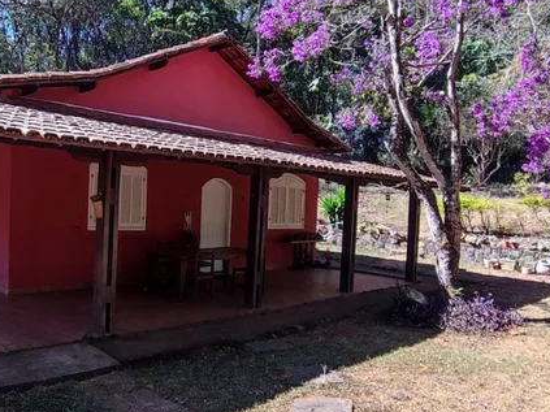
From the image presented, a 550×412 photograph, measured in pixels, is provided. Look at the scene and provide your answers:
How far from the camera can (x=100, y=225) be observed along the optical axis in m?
5.73

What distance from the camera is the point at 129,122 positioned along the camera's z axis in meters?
8.36

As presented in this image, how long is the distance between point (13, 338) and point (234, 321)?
2921mm

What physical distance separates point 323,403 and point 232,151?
12.3ft

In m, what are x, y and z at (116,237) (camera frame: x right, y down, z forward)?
(-1.84, 0.36, 5.86)

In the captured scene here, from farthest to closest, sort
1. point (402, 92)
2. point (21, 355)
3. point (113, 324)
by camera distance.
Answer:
point (402, 92) → point (113, 324) → point (21, 355)

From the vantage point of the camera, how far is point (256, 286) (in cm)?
808

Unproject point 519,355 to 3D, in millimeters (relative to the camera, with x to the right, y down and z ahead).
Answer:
(2952, 1840, 6721)

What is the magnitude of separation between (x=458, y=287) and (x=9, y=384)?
655 cm

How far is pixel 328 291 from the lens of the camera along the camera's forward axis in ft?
32.6

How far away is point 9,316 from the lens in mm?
6480

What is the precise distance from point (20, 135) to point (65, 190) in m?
3.88

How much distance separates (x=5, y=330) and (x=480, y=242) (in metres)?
13.2

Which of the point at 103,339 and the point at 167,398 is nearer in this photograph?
the point at 167,398

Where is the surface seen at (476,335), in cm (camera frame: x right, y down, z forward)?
(276, 182, 756)

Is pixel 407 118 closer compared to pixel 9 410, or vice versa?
pixel 9 410

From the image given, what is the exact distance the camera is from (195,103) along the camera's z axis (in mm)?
10752

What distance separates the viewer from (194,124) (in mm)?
10702

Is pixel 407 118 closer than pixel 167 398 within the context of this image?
No

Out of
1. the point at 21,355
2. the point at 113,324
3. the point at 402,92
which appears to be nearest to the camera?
the point at 21,355

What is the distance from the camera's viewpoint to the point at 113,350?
5.55 meters

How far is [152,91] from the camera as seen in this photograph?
32.5 ft

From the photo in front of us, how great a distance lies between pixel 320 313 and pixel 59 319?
13.0 feet
